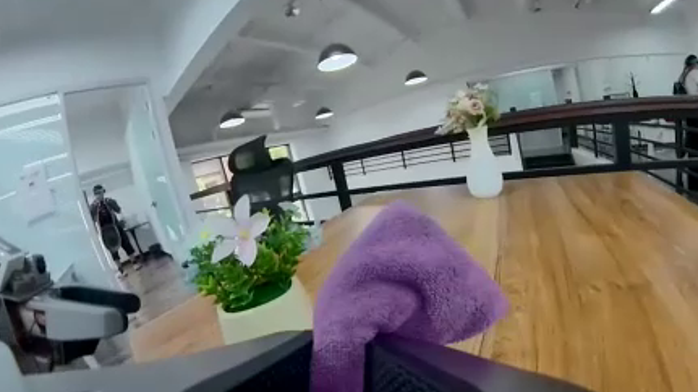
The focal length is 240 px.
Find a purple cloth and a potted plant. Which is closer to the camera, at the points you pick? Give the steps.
Purple cloth: pixel (404, 281), depth: about 9.8 cm
Potted plant: pixel (248, 292), depth: about 27.1 cm
Compare the depths: 9.8 < 27.1
Closer: purple cloth
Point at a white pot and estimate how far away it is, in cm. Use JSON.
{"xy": [289, 311], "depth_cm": 27.7}
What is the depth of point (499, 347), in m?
0.208
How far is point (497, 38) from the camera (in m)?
4.205
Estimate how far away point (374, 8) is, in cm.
387.0
